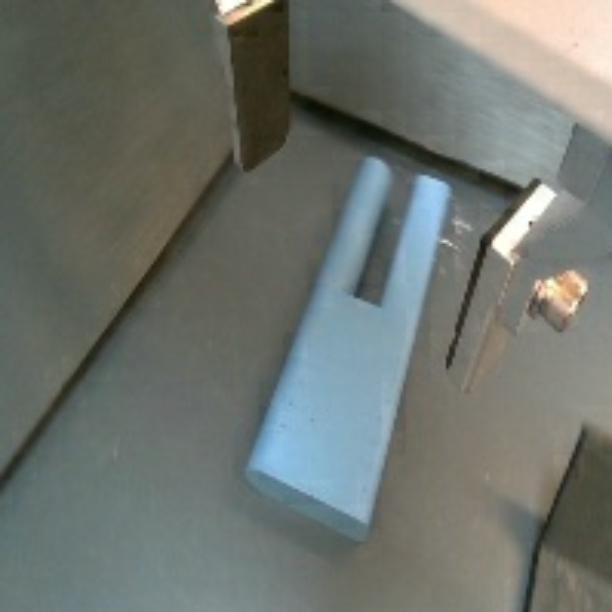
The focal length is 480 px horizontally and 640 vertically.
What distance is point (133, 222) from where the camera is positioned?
0.810ft

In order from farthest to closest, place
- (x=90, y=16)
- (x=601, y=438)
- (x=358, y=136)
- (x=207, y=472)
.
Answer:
1. (x=358, y=136)
2. (x=90, y=16)
3. (x=207, y=472)
4. (x=601, y=438)

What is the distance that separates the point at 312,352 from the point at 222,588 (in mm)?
81

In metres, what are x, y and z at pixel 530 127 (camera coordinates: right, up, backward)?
(0.127, 0.076, -0.270)

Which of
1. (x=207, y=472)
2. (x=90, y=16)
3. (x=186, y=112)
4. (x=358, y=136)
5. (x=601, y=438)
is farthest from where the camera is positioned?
(x=358, y=136)

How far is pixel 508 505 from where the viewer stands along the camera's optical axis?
199 millimetres

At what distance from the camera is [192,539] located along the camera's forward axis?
0.637ft

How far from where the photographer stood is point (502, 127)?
0.904 ft

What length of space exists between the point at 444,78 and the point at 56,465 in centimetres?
25.5

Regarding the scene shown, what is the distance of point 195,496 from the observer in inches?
7.97

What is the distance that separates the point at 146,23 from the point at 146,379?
5.57 inches

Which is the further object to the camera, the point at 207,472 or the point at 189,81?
the point at 189,81

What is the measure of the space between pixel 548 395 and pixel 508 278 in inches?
5.53

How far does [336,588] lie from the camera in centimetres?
18.5

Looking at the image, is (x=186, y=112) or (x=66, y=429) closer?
(x=66, y=429)

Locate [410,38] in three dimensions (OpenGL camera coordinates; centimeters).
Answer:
(6.3, 12.0, -29.0)

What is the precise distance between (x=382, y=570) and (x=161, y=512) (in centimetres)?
9.3

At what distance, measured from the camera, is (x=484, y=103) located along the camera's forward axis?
27.8cm

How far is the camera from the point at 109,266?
237 millimetres

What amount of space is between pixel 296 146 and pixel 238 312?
101mm

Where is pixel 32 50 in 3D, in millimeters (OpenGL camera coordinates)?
(-122, 86, -222)

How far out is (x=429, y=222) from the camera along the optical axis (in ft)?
0.813

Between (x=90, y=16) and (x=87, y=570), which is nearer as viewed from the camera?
(x=87, y=570)
